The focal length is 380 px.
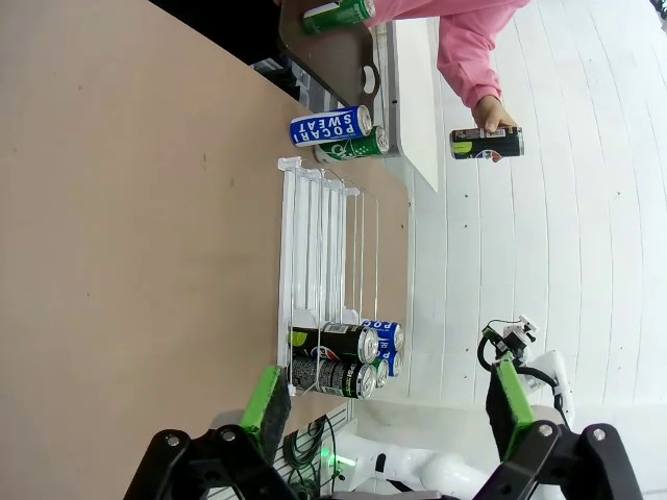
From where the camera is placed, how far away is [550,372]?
0.990m

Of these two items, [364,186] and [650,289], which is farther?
[650,289]

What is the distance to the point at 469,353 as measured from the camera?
1.944m

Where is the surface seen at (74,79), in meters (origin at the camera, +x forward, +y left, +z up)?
(0.278, 0.264, 0.188)

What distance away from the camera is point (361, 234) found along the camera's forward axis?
879 millimetres

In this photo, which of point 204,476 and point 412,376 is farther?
point 412,376

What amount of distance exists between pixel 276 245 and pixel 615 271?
186.5 centimetres

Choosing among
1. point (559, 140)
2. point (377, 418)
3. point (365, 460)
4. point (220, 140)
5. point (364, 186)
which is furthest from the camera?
point (377, 418)

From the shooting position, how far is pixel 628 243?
158.5 cm

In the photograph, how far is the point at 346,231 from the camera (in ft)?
2.656

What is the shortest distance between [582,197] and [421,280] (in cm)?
103.3

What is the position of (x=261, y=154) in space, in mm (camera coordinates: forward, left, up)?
(553, 119, 173)

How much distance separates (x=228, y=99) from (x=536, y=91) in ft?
6.789

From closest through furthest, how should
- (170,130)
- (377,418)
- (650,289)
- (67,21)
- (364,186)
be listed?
(67,21) → (170,130) → (364,186) → (650,289) → (377,418)

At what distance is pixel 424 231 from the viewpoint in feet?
6.925

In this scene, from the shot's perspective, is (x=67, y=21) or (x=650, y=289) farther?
(x=650, y=289)

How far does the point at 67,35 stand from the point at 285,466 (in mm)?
964

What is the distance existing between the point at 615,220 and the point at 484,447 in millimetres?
1449

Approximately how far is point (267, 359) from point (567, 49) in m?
2.448

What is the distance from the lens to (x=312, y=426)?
95.6 cm

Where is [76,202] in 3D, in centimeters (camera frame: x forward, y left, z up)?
(30.0, 25.4, 6.2)

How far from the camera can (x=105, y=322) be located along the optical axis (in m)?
0.332

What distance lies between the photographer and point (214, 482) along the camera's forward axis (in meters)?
0.106
